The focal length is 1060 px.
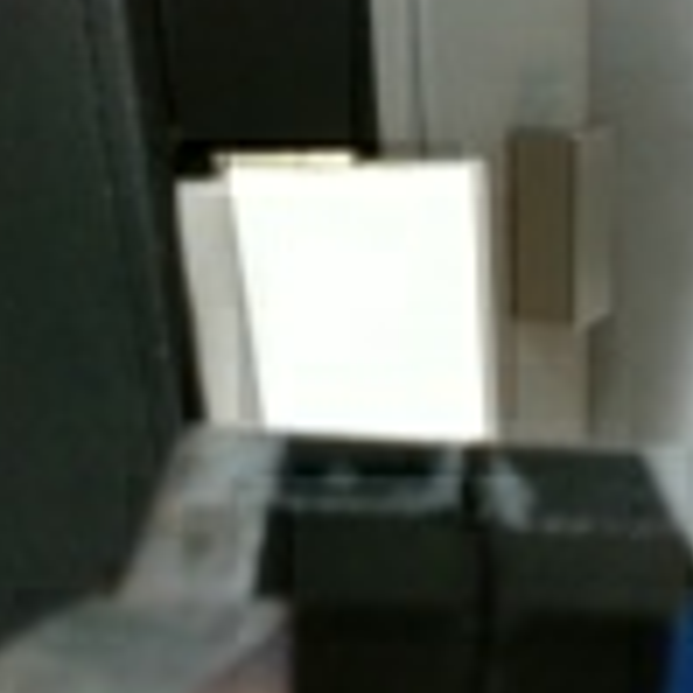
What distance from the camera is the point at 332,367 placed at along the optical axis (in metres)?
0.128

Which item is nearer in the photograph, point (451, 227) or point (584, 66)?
point (451, 227)

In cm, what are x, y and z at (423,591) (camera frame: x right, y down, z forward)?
(0.4, 1.4, 5.8)

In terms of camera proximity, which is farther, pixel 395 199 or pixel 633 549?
pixel 395 199

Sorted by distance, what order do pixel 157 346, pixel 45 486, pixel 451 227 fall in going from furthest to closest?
pixel 45 486 → pixel 157 346 → pixel 451 227

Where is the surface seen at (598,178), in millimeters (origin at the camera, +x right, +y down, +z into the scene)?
(45, -30, 187)

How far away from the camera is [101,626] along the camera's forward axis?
5.2 cm

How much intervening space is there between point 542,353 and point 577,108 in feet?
0.158

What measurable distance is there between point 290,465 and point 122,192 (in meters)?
0.077

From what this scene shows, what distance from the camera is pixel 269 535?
61 millimetres

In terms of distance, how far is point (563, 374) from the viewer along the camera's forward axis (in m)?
0.216

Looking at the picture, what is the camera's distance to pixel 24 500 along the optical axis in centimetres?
17.0

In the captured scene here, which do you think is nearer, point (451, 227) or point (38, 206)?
point (451, 227)

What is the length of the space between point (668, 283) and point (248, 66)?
4.32 inches

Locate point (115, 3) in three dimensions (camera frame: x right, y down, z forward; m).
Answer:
(-0.027, -0.040, 0.127)

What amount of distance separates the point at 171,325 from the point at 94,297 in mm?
13

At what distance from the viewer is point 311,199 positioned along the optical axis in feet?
0.399

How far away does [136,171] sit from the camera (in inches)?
5.23

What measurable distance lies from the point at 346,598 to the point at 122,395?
0.095m

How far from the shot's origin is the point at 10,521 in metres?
0.174

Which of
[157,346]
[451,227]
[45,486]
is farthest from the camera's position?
[45,486]

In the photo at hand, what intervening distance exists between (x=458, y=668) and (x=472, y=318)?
0.062 meters

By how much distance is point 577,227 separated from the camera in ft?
0.604
